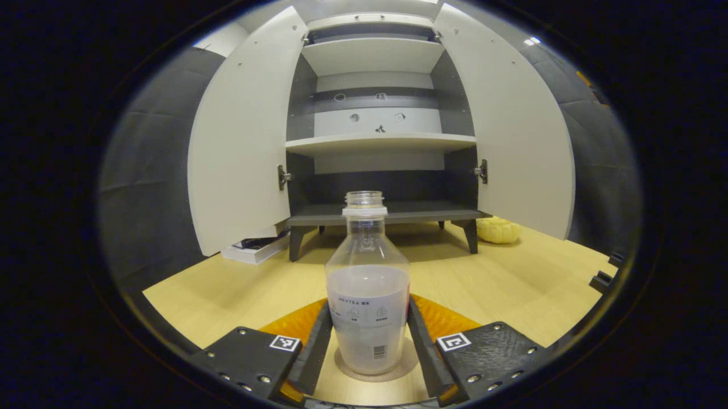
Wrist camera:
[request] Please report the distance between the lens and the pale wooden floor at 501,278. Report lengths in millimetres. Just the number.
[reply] 271
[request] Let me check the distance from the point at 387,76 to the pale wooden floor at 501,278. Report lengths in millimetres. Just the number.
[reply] 841
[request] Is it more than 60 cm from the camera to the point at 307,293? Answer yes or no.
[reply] No.
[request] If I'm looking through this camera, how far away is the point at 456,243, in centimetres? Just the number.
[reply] 47.3
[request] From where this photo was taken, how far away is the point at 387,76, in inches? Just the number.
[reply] 21.5
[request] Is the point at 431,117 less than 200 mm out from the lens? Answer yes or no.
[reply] No.
